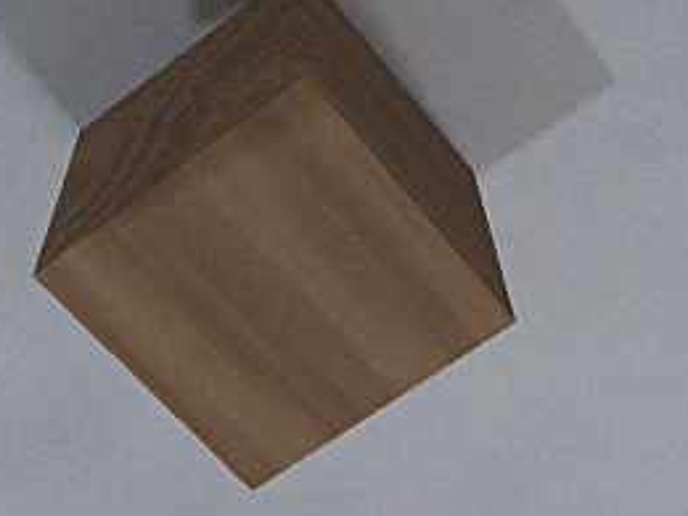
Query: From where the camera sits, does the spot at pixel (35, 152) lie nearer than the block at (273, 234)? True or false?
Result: false
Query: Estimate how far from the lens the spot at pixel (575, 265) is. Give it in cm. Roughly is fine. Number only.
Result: 20
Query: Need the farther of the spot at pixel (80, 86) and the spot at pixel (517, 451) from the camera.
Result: spot at pixel (517, 451)
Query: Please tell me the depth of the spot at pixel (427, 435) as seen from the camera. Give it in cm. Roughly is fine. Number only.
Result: 21
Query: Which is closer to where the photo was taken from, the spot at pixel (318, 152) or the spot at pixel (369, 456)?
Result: spot at pixel (318, 152)
